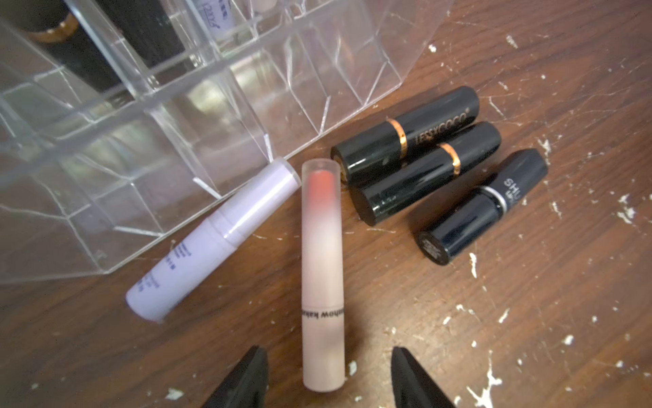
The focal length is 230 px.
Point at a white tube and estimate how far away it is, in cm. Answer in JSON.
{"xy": [216, 238], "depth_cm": 9.6}
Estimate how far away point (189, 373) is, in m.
0.103
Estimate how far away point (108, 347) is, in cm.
10.0
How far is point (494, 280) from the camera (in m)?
0.131
